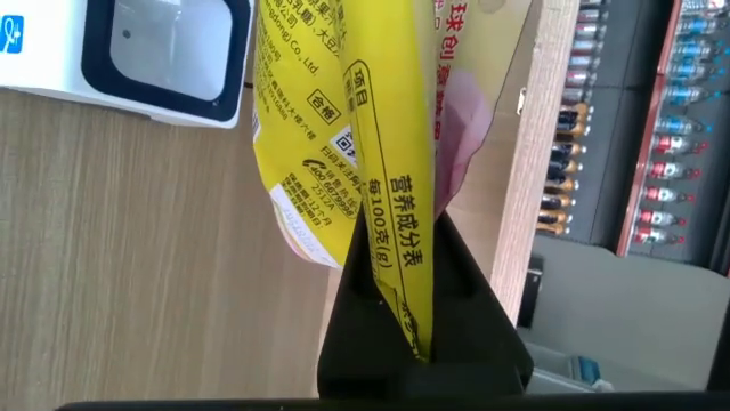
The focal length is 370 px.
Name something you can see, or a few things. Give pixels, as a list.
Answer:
- snack pouch (342, 137)
- scanner (137, 57)

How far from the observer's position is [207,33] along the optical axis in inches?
9.74

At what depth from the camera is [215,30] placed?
0.249m
